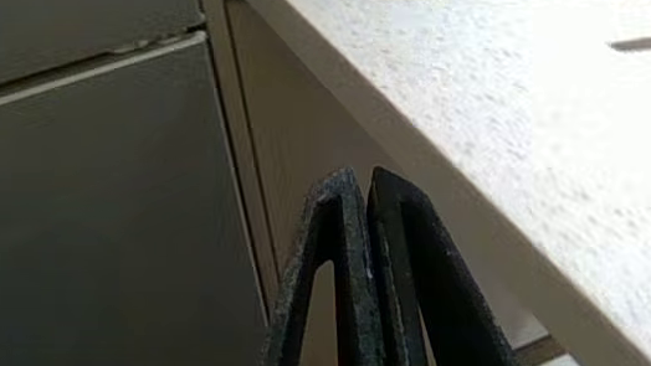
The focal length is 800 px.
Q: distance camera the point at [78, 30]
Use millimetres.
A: About 628 mm from the camera.
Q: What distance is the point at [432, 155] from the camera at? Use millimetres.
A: I'd say 424 mm.
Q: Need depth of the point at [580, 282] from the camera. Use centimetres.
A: Approximately 33.7 cm.
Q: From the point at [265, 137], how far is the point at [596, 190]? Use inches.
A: About 18.9 in, straight-line.
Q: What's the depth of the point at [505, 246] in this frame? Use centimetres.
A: Looks like 37.6 cm.
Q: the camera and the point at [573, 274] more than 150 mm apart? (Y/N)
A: Y
